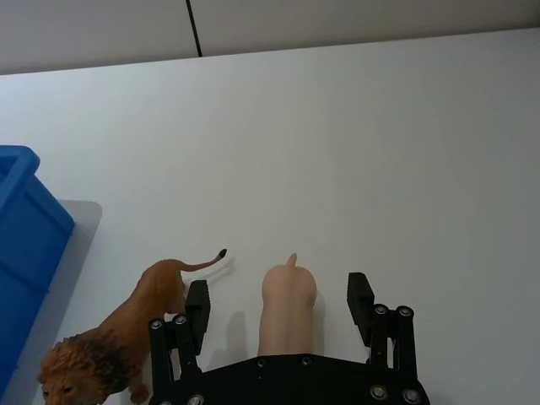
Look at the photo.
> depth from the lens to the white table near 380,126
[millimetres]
303 millimetres.
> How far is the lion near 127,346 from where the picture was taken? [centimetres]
15.7 centimetres.
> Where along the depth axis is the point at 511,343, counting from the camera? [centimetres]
19.1 centimetres.
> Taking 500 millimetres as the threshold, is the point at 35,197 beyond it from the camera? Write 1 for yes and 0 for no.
0
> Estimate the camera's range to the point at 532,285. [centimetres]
21.0 centimetres.
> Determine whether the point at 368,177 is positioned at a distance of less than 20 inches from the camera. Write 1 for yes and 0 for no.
1
